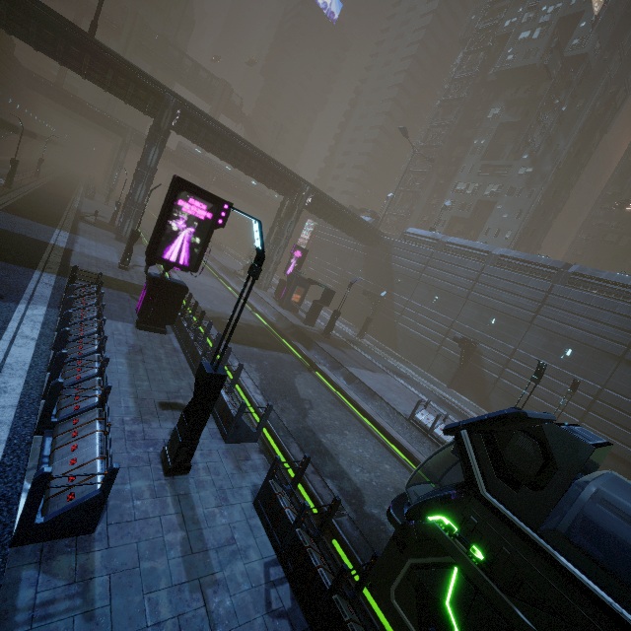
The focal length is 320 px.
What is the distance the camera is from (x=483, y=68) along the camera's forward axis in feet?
169

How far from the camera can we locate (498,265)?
97.6 ft

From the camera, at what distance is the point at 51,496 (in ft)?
16.3

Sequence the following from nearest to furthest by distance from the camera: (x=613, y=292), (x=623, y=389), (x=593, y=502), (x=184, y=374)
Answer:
(x=593, y=502)
(x=184, y=374)
(x=623, y=389)
(x=613, y=292)

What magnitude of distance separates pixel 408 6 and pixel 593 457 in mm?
99233

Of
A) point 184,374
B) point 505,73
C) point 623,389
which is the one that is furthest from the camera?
point 505,73

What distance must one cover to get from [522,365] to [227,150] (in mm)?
30787

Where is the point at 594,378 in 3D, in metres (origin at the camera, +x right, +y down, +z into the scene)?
(20.04, 4.51, 22.70)

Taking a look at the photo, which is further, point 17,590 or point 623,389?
point 623,389

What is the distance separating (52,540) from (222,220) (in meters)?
10.8

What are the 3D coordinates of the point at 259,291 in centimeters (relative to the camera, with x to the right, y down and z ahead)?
(-594, -257, 3362)

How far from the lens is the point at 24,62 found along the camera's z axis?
59938mm

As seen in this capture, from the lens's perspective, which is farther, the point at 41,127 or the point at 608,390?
the point at 41,127

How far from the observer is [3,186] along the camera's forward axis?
80.5 feet

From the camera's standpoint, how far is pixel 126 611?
435cm

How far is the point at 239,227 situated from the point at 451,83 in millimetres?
49239

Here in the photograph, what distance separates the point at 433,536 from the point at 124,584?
487 centimetres

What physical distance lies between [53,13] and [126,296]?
1886 centimetres

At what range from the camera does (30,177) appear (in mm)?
36938

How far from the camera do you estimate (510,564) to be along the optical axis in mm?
4613

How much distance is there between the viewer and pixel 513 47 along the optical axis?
1812 inches

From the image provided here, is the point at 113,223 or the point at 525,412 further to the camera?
the point at 113,223

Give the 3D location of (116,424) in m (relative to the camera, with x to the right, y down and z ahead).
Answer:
(-4.68, 2.57, 7.44)
